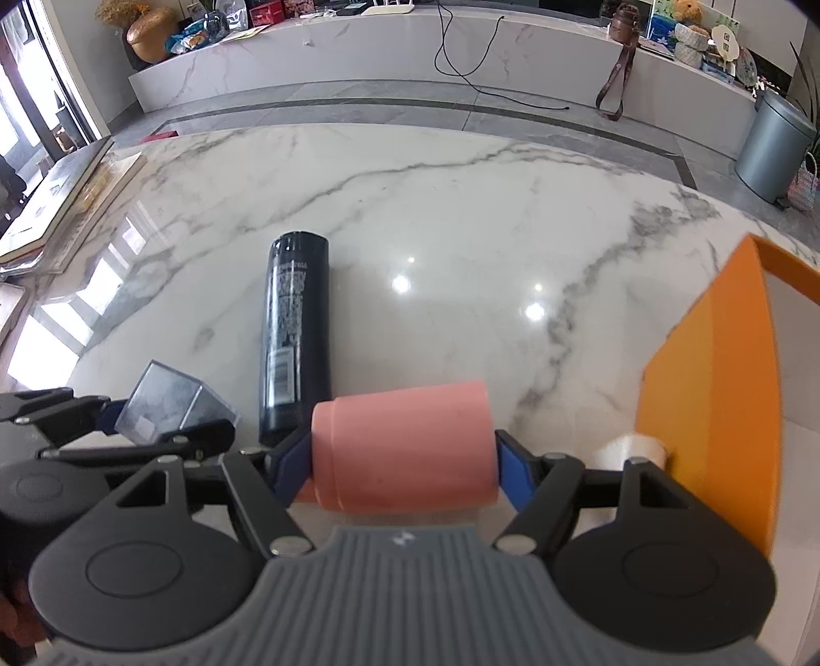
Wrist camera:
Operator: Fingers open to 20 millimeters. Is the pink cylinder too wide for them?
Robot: yes
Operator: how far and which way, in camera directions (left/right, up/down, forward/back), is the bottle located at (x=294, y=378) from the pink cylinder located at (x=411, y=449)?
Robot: left 55 millimeters, up 21 millimeters, forward 48 millimeters
